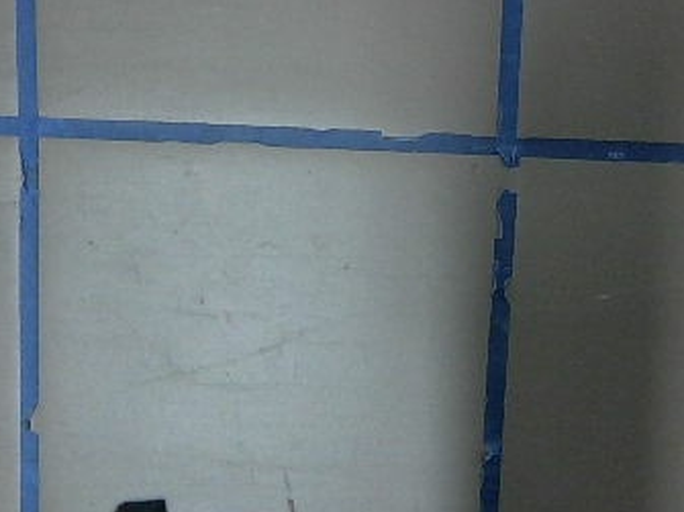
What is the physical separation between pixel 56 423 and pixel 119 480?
0.045m

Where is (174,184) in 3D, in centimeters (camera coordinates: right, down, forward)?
(-8.5, -3.6, 48.1)

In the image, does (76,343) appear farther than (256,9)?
Yes

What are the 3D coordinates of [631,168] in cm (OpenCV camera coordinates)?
(14.4, -4.3, 46.3)

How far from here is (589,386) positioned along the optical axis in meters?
0.488

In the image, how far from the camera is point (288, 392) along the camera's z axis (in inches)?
19.67

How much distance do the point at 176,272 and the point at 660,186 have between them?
248mm

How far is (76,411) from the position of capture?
0.510 meters

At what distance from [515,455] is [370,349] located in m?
0.094

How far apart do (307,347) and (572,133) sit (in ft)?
0.568

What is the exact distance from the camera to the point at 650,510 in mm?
499

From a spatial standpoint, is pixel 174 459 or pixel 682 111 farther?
pixel 174 459

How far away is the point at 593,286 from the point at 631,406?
0.067 m

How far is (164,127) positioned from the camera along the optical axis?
0.475m

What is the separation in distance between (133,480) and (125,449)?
0.017m

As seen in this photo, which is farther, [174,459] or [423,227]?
[174,459]

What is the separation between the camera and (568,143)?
46.3cm

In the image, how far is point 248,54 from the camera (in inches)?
18.31

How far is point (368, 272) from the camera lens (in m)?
0.484

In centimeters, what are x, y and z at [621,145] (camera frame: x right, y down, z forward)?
(13.8, -5.4, 46.1)

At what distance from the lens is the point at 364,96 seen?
1.527 ft
